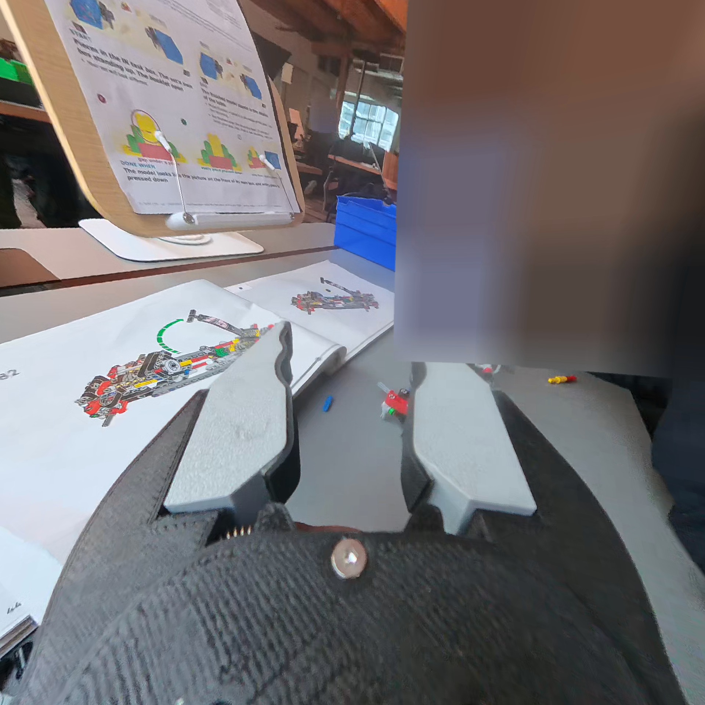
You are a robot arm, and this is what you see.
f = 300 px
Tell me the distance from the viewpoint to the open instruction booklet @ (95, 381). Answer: I'd estimate 202 millimetres.
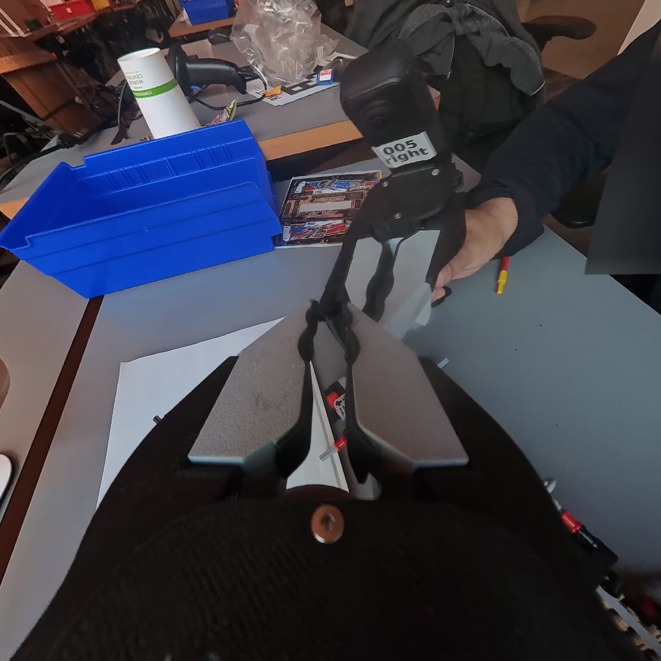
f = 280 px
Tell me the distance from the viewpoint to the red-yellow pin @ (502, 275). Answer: I'd estimate 297 millimetres.
